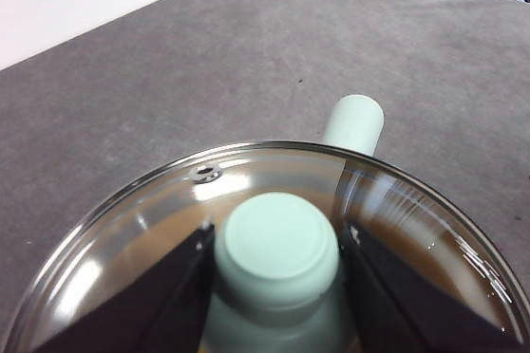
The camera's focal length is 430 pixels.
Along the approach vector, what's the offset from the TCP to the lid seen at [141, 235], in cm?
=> 1.2 cm
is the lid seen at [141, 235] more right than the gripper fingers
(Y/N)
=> N
